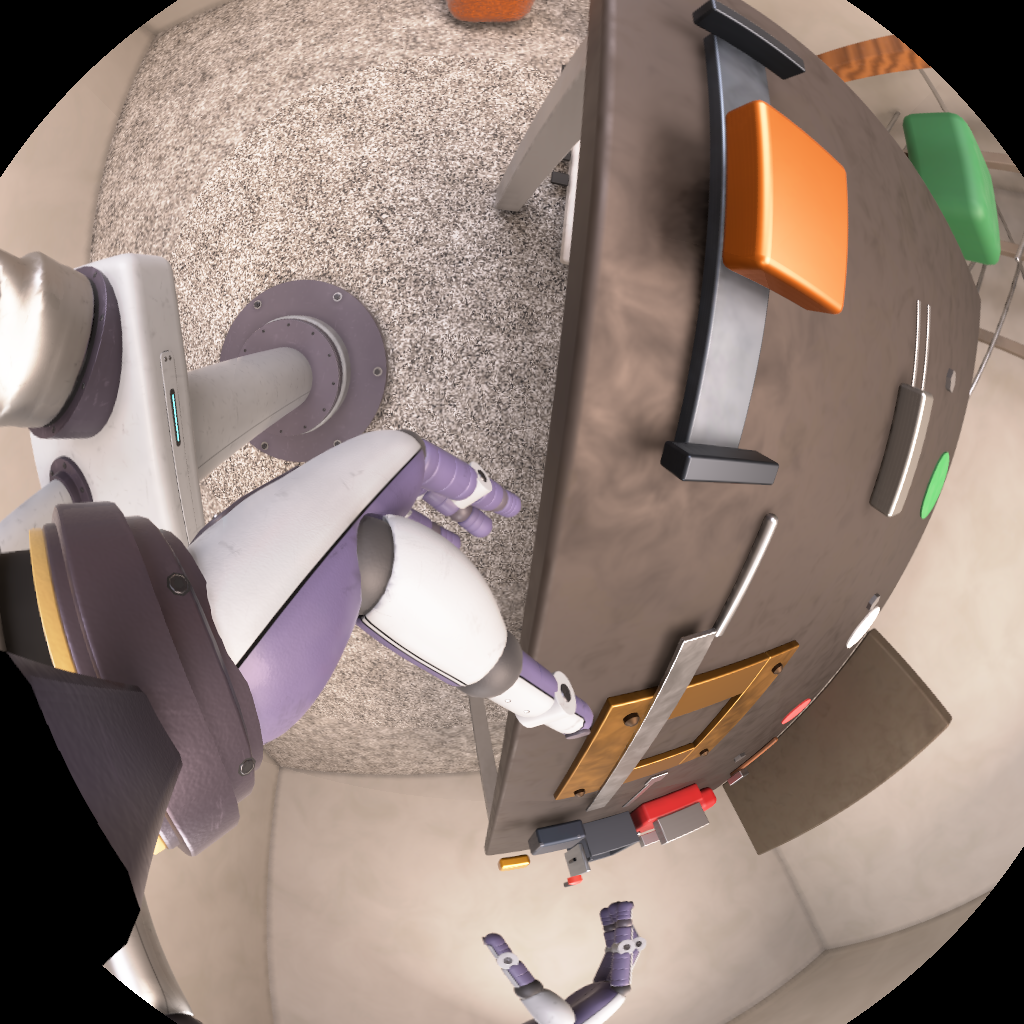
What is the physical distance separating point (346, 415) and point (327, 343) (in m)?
0.234

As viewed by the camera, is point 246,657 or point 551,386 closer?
point 246,657

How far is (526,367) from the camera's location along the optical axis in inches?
40.72

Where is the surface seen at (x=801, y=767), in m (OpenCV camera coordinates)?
(1.102, 0.972, 0.848)

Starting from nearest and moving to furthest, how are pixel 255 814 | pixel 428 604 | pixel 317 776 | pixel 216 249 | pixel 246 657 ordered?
pixel 246 657
pixel 428 604
pixel 216 249
pixel 255 814
pixel 317 776

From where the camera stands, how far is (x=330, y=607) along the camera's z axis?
61 mm

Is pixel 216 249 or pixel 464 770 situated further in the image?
pixel 464 770

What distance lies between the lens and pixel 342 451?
0.305ft

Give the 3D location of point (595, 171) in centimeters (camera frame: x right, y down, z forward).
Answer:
(5.5, -22.5, 16.6)

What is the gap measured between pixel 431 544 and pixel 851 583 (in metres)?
0.813

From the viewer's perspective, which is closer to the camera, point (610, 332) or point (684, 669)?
point (610, 332)

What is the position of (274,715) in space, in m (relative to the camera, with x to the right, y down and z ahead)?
(-0.042, 0.036, 0.048)

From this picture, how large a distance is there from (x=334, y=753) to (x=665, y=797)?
209.2 centimetres

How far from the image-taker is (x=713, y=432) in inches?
9.89

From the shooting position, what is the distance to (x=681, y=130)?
0.143 meters

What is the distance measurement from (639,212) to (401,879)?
297.1cm

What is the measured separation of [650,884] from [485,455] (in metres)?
2.910

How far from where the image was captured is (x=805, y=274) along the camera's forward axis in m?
0.138

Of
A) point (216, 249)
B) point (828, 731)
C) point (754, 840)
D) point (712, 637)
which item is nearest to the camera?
point (712, 637)

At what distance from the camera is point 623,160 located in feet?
0.517

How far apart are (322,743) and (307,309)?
7.840 ft

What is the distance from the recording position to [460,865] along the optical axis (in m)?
1.608

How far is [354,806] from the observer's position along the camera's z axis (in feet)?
6.122
